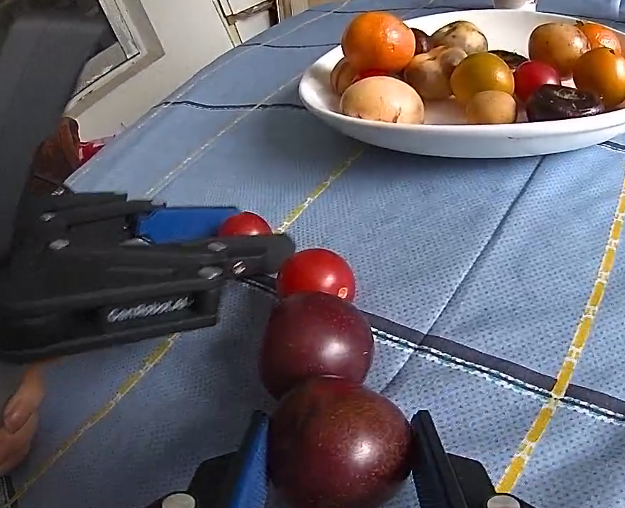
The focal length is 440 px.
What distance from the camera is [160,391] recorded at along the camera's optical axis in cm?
17.6

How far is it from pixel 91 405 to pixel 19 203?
0.117 m

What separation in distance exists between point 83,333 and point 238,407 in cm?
6.8

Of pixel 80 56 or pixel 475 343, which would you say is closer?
pixel 80 56

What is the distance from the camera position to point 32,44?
0.092 metres

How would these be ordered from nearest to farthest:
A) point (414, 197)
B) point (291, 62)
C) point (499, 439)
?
1. point (499, 439)
2. point (414, 197)
3. point (291, 62)

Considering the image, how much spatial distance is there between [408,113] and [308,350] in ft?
0.490

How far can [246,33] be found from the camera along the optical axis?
1515mm

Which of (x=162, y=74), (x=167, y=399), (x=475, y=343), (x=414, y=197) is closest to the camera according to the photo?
(x=475, y=343)

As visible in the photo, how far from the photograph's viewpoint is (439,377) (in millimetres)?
141

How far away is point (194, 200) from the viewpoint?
0.295 meters

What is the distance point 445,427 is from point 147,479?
0.370 ft

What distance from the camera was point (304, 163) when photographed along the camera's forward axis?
11.02 inches

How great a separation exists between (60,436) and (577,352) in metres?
0.229

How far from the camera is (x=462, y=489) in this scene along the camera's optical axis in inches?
2.97

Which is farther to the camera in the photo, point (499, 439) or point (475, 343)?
point (475, 343)

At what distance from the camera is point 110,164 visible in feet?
1.367

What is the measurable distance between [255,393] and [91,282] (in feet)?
0.248

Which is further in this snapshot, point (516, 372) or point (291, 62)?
point (291, 62)

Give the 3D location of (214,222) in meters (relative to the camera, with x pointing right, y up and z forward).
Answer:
(-0.051, 0.017, 0.227)

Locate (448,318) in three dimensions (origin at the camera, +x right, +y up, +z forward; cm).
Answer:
(5.1, -2.4, 15.9)

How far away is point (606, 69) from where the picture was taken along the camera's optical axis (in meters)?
0.198

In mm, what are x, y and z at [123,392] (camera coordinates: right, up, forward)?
(-89, -62, 183)
